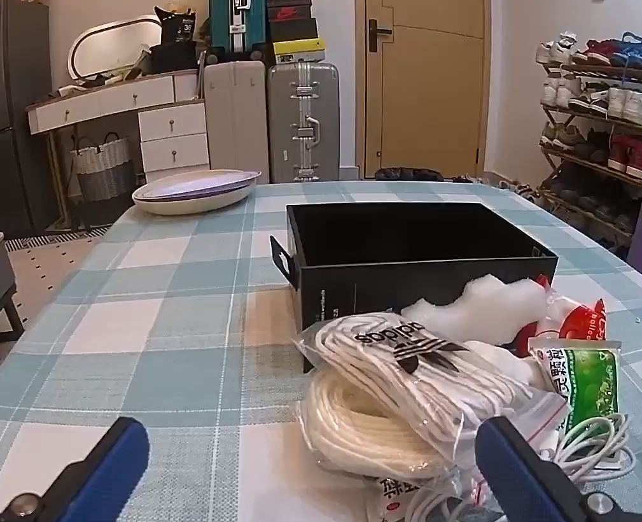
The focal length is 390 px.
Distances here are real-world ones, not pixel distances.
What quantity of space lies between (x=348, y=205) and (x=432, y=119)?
238.5cm

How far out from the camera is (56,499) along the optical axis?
5.5 cm

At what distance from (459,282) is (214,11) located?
6.454 feet

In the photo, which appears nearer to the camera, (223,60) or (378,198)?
(378,198)

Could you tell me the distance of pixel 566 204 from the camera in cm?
154.7

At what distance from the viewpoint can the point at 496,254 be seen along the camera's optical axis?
0.312 m

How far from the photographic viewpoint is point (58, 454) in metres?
0.166

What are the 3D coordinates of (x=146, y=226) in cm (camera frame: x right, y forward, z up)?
(-24.2, 50.7, 5.3)

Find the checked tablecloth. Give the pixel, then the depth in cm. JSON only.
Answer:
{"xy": [163, 340], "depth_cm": 27.2}

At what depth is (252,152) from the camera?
6.243 ft

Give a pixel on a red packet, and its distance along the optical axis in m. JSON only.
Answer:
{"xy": [580, 321], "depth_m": 0.216}

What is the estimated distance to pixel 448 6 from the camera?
207.8 centimetres

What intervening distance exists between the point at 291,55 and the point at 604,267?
1824 mm

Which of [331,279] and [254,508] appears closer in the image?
[254,508]

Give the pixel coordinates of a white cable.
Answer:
[469,520]

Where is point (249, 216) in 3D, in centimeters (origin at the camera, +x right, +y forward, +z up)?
(-9.7, 52.8, 6.2)

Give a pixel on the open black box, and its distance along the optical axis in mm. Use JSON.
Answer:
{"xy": [418, 245], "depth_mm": 345}

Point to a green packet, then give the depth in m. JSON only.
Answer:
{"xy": [586, 383], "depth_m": 0.178}

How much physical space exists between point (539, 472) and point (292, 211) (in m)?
0.261

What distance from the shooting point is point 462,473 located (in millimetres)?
131

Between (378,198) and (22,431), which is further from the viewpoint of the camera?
(378,198)

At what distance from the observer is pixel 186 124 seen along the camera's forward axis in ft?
5.917
